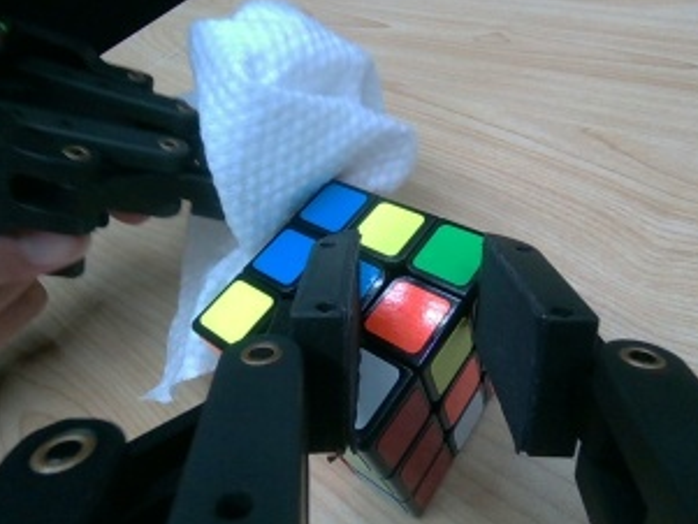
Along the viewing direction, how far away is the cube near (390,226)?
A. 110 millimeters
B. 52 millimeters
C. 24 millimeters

A

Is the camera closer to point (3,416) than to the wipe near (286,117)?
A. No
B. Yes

A

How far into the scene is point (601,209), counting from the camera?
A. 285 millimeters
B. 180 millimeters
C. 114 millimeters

B

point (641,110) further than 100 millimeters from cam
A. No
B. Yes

B

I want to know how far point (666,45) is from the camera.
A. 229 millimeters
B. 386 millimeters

A

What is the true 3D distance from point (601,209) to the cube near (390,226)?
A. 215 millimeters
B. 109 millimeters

B

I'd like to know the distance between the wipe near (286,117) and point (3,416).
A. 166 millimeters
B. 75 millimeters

A

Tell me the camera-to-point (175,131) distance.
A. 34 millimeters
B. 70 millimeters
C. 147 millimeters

C

